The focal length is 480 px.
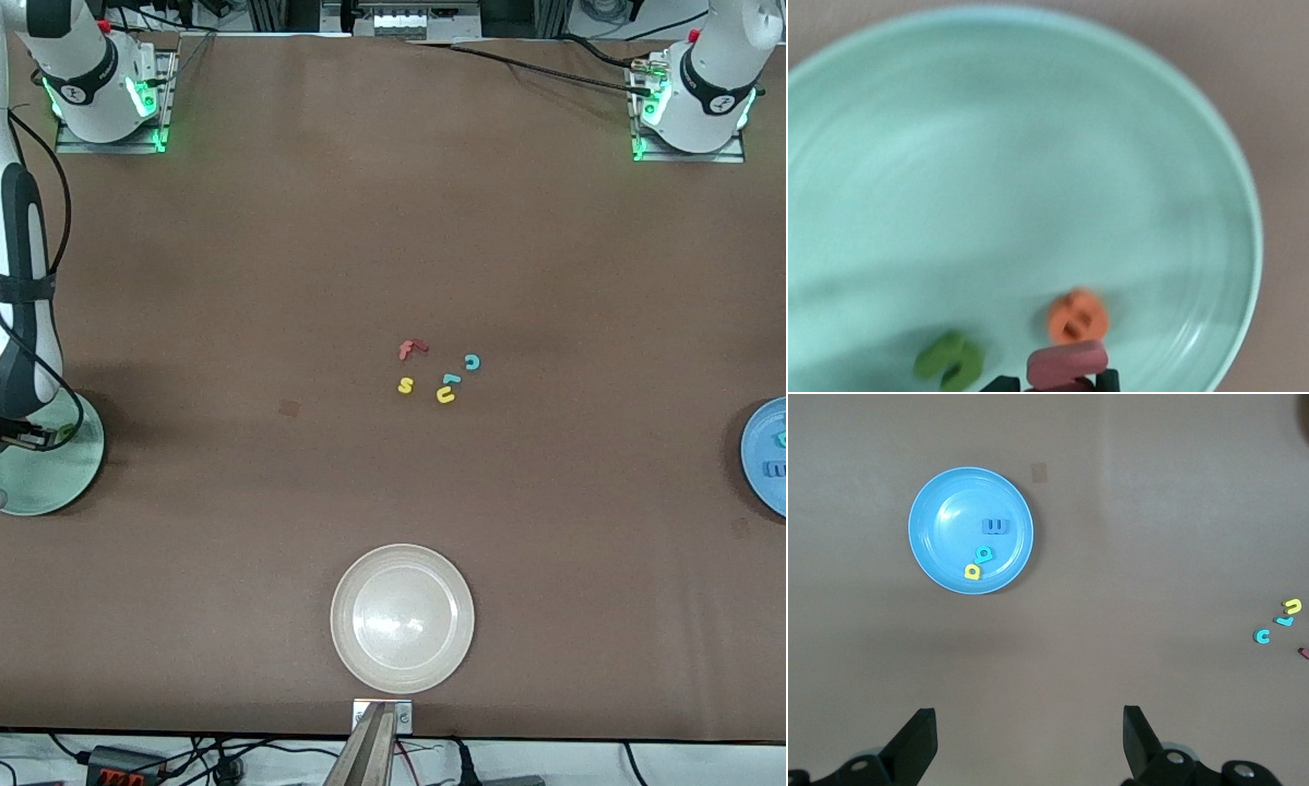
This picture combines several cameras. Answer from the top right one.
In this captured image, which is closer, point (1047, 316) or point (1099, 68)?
point (1099, 68)

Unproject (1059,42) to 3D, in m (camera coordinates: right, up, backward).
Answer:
(0.004, 0.049, -0.157)

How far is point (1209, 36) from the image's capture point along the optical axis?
0.18 meters

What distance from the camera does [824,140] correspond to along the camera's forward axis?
167mm

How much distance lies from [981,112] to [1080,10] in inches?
1.99

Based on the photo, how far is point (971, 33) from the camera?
6.04 inches

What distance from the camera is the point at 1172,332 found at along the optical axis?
0.20m

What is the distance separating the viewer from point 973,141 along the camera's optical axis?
0.588 feet

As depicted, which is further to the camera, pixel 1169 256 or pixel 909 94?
pixel 1169 256

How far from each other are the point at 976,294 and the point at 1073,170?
64 mm

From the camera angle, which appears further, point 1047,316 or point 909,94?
point 1047,316

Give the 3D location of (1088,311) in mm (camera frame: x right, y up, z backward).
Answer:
(17, -49, -198)

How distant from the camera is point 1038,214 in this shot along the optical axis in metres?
0.19

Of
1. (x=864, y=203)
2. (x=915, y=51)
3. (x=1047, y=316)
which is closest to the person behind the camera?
(x=915, y=51)

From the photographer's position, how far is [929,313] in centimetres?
19.7

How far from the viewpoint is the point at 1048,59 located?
16.3cm

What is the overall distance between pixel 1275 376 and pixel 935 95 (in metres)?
0.21

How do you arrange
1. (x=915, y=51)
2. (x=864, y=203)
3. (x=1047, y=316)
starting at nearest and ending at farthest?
(x=915, y=51) → (x=864, y=203) → (x=1047, y=316)

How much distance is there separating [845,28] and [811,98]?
0.03m

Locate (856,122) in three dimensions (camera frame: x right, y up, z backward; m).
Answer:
(-0.064, 0.024, -0.168)

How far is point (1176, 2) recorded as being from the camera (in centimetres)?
17.5

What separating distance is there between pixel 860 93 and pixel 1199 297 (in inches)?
5.93

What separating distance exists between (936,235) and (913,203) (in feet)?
0.05
